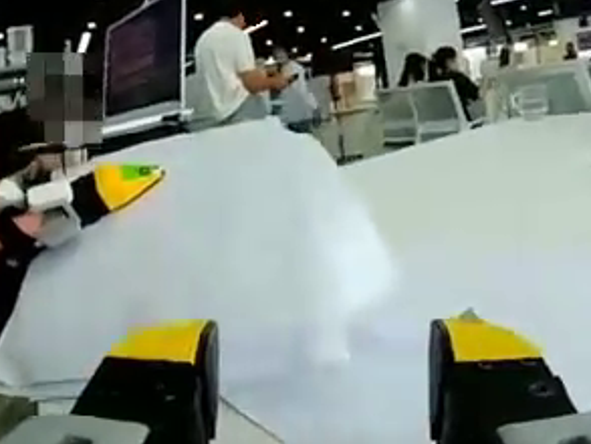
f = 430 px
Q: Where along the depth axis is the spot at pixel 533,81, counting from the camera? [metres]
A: 0.995 m or so.
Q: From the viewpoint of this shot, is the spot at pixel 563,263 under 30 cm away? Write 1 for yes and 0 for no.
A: 1
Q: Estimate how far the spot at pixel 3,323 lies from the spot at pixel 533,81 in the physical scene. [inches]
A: That's roughly 48.3 in.
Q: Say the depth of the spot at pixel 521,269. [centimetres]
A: Looks like 24.9 cm.
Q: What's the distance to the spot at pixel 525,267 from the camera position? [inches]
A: Roughly 9.8 in.
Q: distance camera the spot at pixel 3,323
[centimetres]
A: 22.6 cm.
